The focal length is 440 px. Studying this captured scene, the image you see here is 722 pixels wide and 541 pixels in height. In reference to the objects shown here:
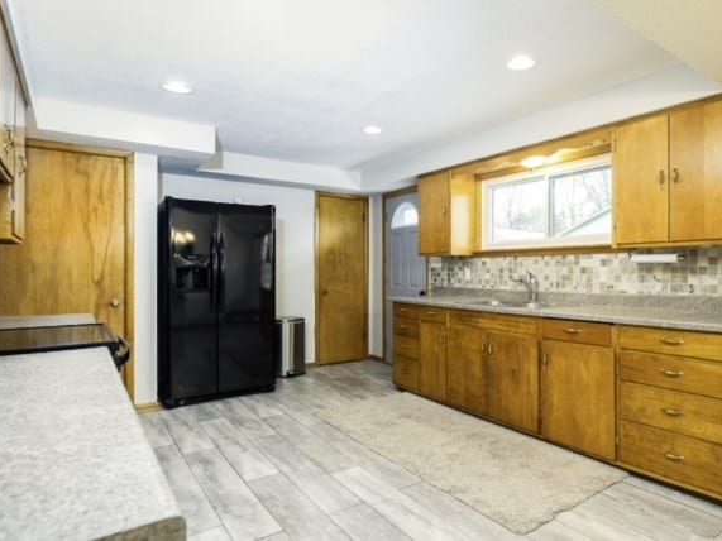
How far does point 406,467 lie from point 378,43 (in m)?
2.31

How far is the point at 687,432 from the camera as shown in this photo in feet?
7.23

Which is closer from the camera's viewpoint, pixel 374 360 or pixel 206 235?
pixel 206 235

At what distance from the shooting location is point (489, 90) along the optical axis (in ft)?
9.06

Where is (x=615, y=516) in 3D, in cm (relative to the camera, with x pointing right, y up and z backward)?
(118, -114, -204)

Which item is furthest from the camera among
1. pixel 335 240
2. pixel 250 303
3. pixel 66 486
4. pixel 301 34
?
pixel 335 240

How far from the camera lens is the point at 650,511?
6.82 ft

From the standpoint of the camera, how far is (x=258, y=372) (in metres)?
3.99

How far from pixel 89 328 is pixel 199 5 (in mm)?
1579

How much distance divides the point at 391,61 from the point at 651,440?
2473mm

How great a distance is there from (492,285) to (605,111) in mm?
1688

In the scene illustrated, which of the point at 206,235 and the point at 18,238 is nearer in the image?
the point at 18,238

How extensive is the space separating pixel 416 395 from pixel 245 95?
2816 mm

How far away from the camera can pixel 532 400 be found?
2.94 m

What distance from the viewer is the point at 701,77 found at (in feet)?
7.65

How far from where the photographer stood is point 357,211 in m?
5.53

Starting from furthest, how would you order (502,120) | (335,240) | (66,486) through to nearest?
(335,240), (502,120), (66,486)

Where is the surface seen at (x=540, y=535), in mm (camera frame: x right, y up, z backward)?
(778, -1147, -1897)

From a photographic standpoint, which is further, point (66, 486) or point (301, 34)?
point (301, 34)

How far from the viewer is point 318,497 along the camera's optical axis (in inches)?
87.3

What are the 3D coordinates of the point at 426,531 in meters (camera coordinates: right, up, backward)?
(0.29, -1.15, -1.92)

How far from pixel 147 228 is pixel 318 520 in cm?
270

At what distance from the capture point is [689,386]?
2194 mm
